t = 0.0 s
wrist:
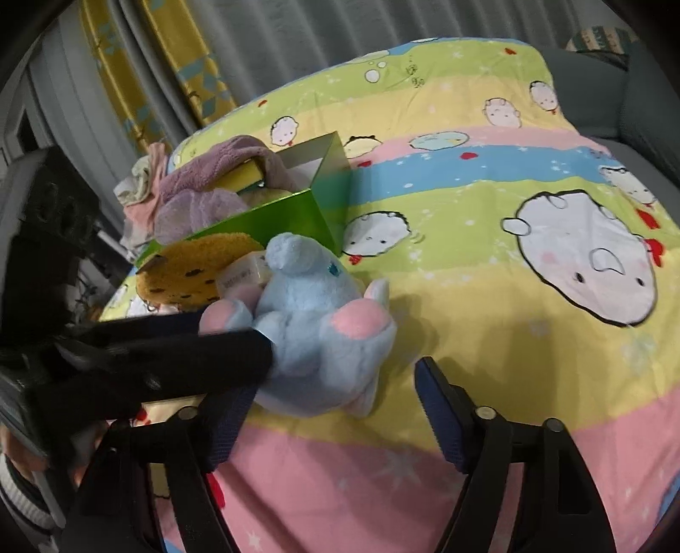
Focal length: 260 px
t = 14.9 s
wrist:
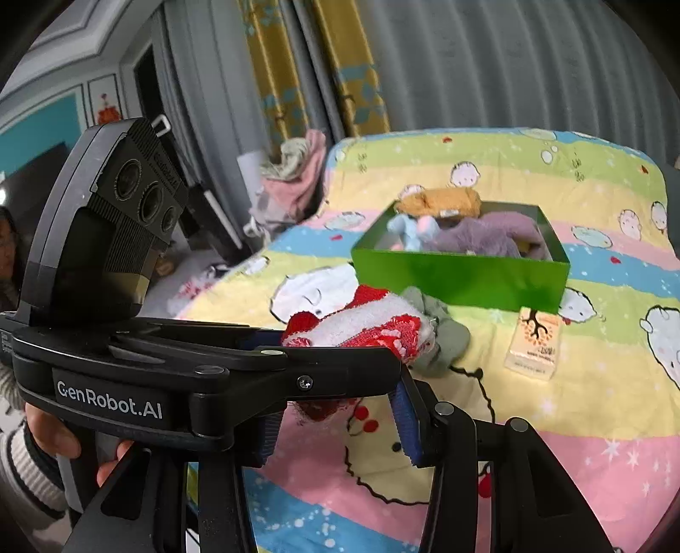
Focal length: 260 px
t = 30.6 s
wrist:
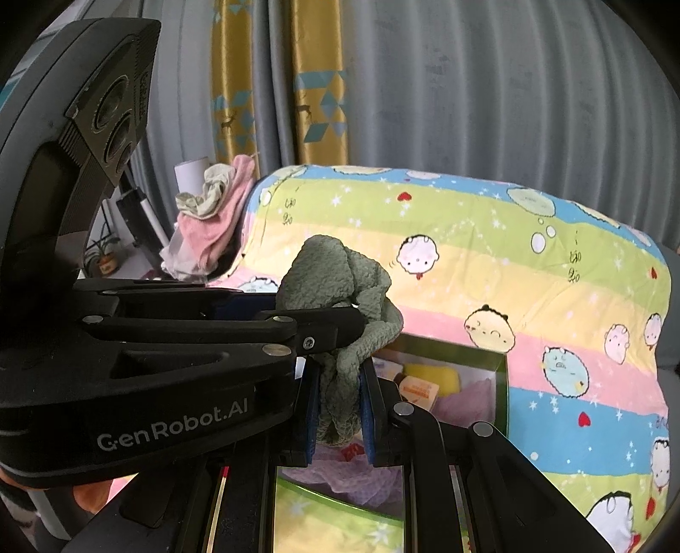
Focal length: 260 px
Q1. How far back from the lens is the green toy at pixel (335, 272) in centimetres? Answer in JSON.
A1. {"estimate_cm": 11.8}

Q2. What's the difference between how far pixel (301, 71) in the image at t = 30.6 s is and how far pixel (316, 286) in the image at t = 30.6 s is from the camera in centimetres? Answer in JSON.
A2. {"estimate_cm": 55.4}

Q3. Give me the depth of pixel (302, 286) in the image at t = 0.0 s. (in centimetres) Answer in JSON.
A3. {"estimate_cm": 13.1}

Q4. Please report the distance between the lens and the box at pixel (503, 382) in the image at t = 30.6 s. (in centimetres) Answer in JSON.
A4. {"estimate_cm": 22.9}

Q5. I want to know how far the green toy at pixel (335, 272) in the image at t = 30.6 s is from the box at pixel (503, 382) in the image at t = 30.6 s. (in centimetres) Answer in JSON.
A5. {"estimate_cm": 23.6}

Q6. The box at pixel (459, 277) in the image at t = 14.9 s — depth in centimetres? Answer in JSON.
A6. {"estimate_cm": 27.3}

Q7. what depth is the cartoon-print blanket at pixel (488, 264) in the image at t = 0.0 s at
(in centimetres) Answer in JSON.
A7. {"estimate_cm": 16.5}

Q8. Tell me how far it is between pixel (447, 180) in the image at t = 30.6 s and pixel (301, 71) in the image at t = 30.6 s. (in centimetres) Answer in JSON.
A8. {"estimate_cm": 67.2}

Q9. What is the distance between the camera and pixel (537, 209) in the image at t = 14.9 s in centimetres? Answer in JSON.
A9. {"estimate_cm": 32.5}

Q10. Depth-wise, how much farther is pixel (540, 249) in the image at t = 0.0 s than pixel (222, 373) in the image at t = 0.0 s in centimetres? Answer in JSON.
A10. {"estimate_cm": 8.3}

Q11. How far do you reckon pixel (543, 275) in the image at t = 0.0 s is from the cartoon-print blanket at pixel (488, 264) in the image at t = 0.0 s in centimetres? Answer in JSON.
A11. {"estimate_cm": 4.3}

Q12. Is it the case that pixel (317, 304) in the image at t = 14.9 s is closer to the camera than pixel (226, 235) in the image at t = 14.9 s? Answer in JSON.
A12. {"estimate": true}

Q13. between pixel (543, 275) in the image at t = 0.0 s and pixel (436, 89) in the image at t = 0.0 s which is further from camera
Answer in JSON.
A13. {"estimate": "pixel (436, 89) in the image at t = 0.0 s"}

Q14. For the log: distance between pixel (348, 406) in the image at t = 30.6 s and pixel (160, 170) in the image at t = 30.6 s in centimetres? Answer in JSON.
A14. {"estimate_cm": 166.8}

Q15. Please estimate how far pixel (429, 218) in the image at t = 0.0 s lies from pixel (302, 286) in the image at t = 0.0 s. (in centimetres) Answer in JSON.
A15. {"estimate_cm": 15.0}

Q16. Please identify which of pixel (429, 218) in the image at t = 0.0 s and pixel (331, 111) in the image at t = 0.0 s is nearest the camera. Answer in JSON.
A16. {"estimate": "pixel (429, 218) in the image at t = 0.0 s"}

